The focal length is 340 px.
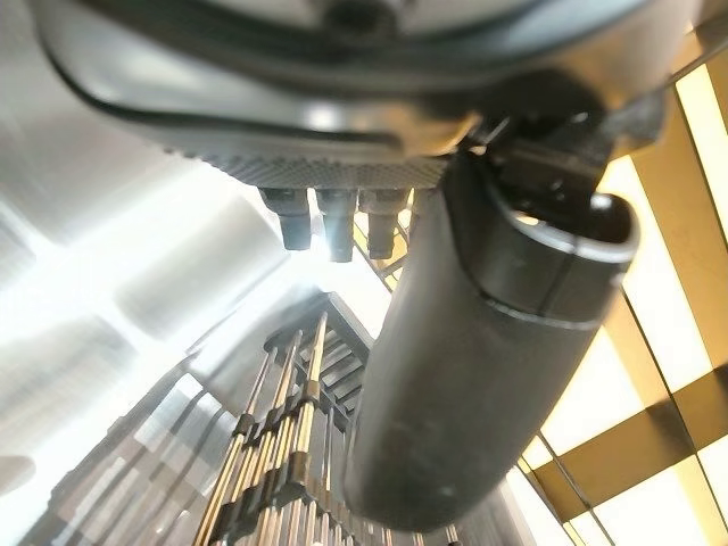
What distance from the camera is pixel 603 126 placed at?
0.171 feet

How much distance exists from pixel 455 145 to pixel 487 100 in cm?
1.0

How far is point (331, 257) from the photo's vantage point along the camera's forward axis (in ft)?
0.492

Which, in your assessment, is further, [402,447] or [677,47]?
[402,447]

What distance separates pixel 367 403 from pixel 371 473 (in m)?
0.016

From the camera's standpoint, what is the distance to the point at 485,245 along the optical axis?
5.0cm

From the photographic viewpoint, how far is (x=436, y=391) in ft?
0.203

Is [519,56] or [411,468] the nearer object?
[519,56]

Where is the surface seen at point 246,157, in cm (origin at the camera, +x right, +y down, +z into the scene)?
(-2.5, -2.5, 6.5)

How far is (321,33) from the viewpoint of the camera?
0.138 feet

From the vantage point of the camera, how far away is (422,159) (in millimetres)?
70

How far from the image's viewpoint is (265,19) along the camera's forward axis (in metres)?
0.042

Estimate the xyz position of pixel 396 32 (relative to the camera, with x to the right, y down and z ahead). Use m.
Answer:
(0.002, -0.031, 0.042)

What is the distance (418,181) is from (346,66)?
0.117 ft

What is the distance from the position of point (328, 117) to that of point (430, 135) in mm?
17

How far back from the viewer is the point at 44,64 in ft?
0.990

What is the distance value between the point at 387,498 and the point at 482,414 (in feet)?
0.110

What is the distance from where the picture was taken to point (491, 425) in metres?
0.063

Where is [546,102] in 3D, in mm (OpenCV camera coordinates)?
(24, -27, 49)

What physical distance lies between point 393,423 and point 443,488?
17mm
